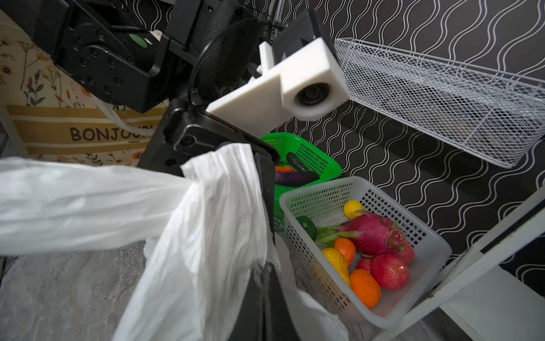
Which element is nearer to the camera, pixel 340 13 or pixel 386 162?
pixel 386 162

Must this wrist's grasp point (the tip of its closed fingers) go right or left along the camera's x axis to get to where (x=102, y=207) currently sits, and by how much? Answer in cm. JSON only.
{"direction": "left", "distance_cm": 5.9}

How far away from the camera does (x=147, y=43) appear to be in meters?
0.177

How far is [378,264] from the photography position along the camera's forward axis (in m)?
0.358

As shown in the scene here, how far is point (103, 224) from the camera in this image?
0.240 ft

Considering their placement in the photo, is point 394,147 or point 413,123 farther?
point 394,147

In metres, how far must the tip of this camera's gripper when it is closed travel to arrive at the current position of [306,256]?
0.329

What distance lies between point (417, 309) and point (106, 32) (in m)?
0.459

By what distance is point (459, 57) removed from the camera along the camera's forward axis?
412 mm

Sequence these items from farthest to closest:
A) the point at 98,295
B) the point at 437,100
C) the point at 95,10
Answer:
1. the point at 437,100
2. the point at 98,295
3. the point at 95,10

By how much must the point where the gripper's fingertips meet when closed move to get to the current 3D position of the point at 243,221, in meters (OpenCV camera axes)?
(-0.009, -0.023, 0.004)

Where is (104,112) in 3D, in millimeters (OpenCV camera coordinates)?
(-288, -90, 347)

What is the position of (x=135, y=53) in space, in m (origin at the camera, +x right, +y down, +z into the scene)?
(-0.111, -0.091, 0.166)

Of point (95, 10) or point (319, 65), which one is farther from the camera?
point (95, 10)

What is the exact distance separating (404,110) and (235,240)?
0.434m

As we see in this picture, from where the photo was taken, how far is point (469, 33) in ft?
1.303

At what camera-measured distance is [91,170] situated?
70 millimetres

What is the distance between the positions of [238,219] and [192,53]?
13.8cm

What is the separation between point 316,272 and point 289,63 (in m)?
0.370

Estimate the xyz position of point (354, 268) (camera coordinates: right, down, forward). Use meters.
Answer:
(0.202, 0.214, 0.421)

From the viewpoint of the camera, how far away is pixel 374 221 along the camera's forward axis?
15.89 inches

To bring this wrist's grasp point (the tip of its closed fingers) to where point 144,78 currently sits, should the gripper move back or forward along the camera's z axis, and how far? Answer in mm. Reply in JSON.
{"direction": "forward", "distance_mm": 69}

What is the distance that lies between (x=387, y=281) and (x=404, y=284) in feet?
0.089

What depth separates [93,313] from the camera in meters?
0.271

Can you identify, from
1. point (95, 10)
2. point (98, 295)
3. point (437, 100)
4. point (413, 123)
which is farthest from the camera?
point (413, 123)

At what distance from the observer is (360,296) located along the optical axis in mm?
330

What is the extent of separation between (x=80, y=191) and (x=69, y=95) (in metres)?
0.412
